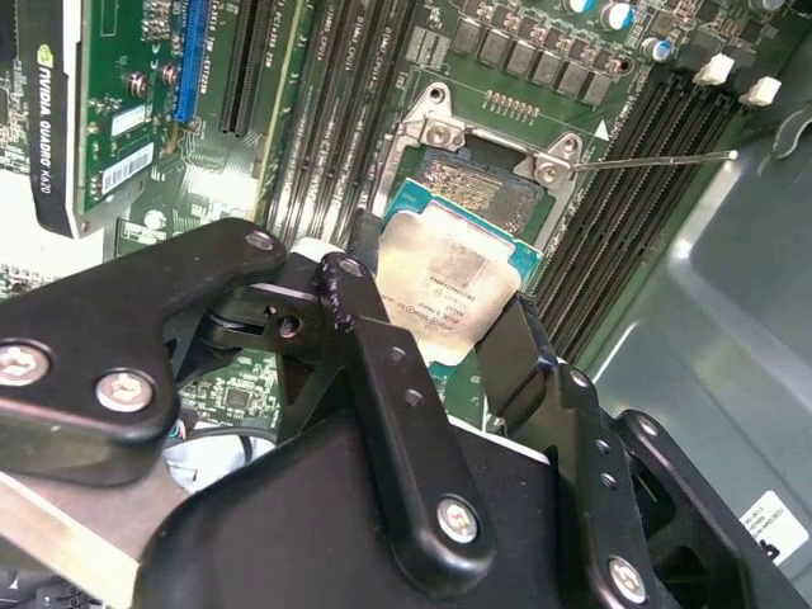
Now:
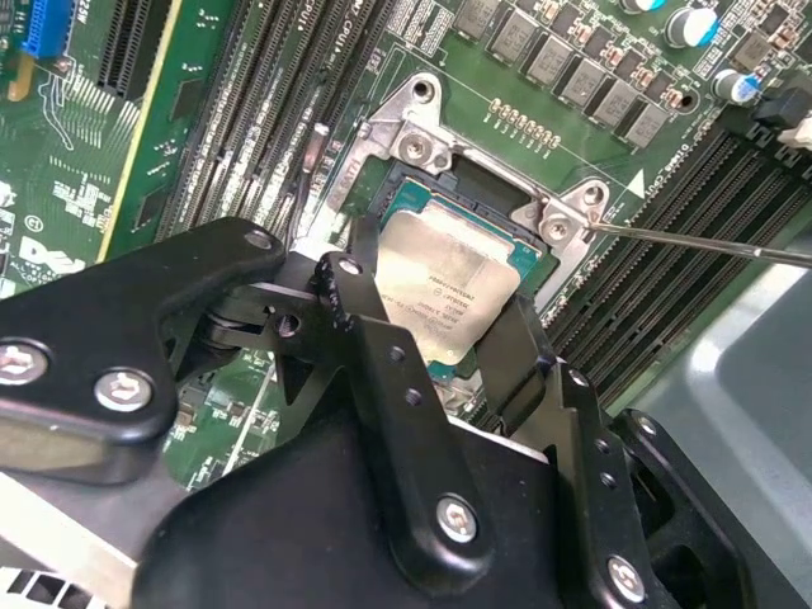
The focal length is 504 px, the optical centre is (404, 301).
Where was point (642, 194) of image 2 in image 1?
[607, 138]
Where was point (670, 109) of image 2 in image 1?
[613, 74]
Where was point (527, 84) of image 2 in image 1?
[508, 76]
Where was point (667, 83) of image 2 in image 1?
[608, 56]
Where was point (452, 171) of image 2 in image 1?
[466, 147]
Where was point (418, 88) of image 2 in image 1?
[433, 93]
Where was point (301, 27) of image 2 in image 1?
[348, 68]
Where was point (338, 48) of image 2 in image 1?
[374, 77]
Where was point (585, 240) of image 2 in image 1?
[571, 179]
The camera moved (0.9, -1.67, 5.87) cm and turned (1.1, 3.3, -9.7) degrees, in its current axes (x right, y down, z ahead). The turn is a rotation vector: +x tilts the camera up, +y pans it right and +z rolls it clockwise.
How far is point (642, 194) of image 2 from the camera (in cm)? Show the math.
Same point in image 1: (607, 138)
Lens distortion: small
Without the rotation = (607, 138) rotated by (-1.1, -3.3, 9.7) degrees = (596, 185)
Disparity in x = 596 − 642 = -46 px
Pixels from centre = 596 − 404 = 192 px
Depth = (focal length × move right − pixels from centre × move ahead) / disparity = (504 × 0.9 − 192 × 5.87) / (-46) = (453.6 − 1127.04) / (-46) = -673.44 / (-46) = 14.6 cm
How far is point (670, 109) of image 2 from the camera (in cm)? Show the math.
Same point in image 1: (613, 74)
Lens distortion: small
Without the rotation = (613, 74) rotated by (-1.1, -3.3, 9.7) degrees = (611, 125)
Disparity in x = 611 − 670 = -59 px
Pixels from centre = 611 − 404 = 207 px
Depth = (focal length × move right − pixels from centre × move ahead) / disparity = (504 × 0.9 − 207 × 5.87) / (-59) = (453.6 − 1215.09) / (-59) = -761.49 / (-59) = 12.9 cm
